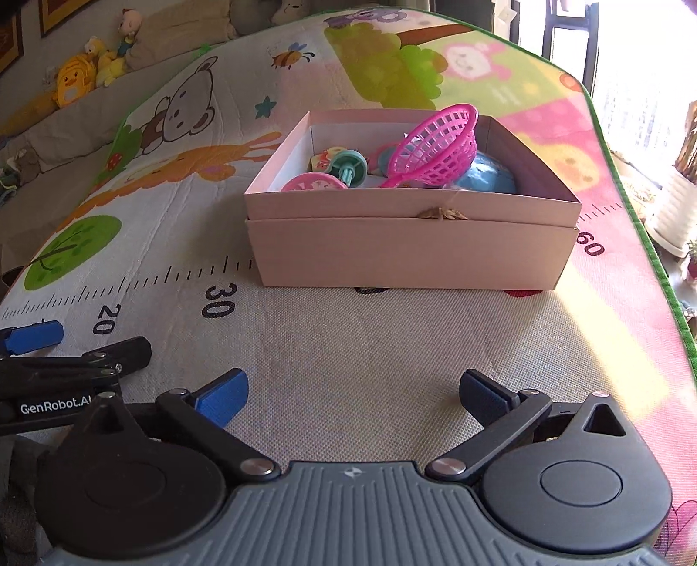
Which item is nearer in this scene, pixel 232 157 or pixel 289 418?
pixel 289 418

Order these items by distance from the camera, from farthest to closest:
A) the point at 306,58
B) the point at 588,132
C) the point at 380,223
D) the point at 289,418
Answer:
1. the point at 306,58
2. the point at 588,132
3. the point at 380,223
4. the point at 289,418

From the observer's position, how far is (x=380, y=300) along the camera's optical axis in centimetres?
19.9

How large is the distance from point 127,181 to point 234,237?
32.0 centimetres

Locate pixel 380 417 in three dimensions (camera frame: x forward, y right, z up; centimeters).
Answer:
(14.5, 1.3, -5.8)

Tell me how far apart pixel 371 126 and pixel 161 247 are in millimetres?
239

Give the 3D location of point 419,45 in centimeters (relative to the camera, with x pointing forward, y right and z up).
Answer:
(39.8, 10.7, 39.7)

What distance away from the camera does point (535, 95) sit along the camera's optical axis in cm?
34.8

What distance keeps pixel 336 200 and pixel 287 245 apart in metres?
0.041

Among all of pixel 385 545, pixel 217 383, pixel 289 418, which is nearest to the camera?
pixel 385 545

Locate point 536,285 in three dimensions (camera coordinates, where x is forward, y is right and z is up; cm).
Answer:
(19.1, 12.2, 0.6)

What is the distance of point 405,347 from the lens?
0.568 feet

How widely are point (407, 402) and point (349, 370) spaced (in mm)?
35

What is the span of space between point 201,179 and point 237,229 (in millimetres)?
146

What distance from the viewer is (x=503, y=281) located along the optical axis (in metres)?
0.192

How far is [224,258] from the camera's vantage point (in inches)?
9.33

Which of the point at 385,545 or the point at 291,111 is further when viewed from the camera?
the point at 291,111

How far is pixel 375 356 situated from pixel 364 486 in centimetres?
11.9

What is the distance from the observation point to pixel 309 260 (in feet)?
0.628

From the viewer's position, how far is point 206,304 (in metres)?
0.202

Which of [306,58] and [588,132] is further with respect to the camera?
[306,58]

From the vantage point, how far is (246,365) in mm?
168

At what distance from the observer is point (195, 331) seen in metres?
0.186
